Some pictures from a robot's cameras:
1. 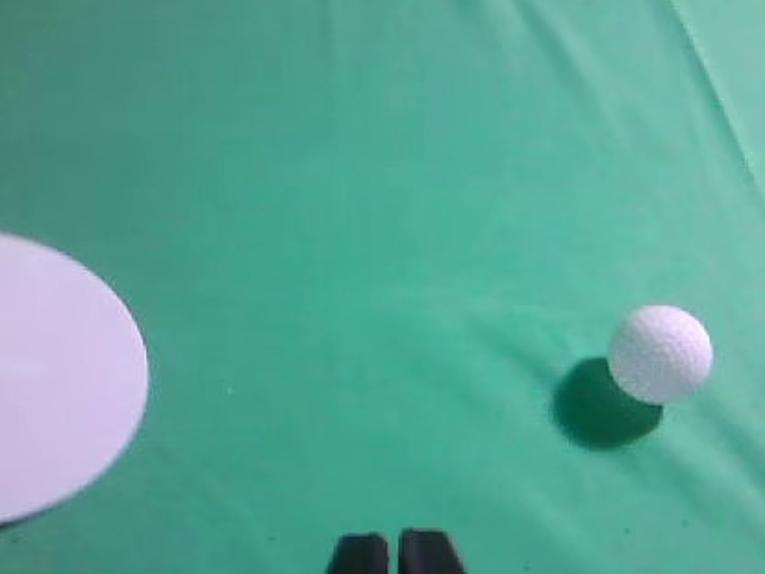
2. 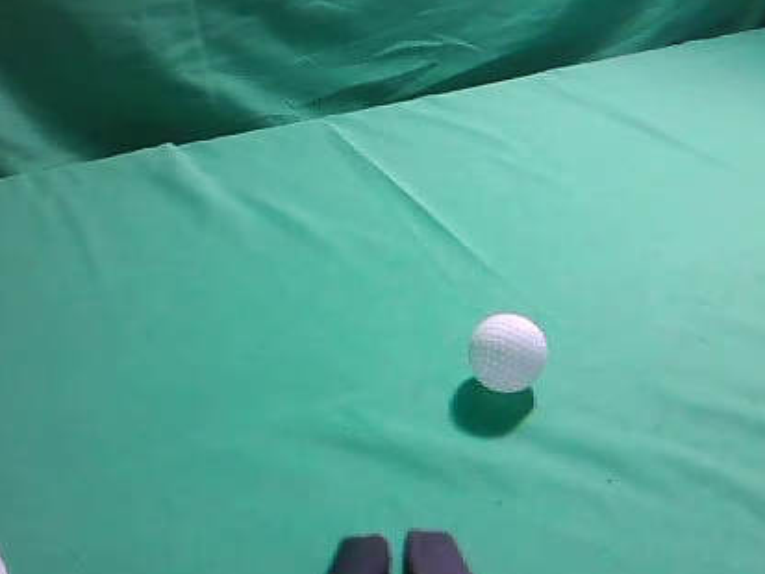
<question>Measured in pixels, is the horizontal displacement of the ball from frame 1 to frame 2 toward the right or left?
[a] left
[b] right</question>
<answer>a</answer>
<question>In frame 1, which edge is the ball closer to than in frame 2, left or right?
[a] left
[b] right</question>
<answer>b</answer>
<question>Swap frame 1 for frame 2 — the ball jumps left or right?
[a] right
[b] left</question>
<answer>b</answer>
